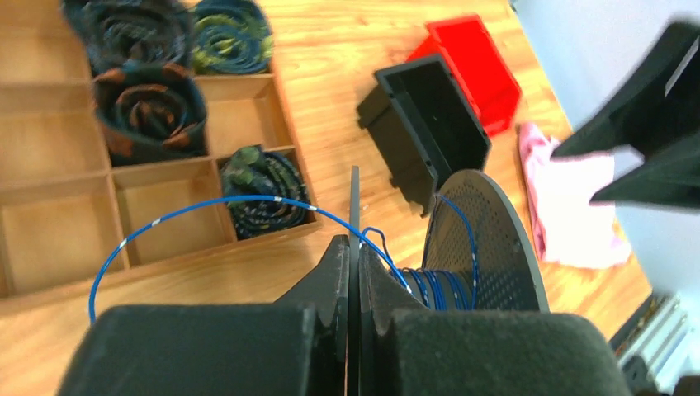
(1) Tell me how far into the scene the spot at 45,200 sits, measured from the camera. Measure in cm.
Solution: 30.1 cm
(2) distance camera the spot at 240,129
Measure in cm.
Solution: 39.8 cm
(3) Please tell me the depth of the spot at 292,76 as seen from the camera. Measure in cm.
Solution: 45.3 cm
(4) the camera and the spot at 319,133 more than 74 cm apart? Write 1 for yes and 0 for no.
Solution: 0
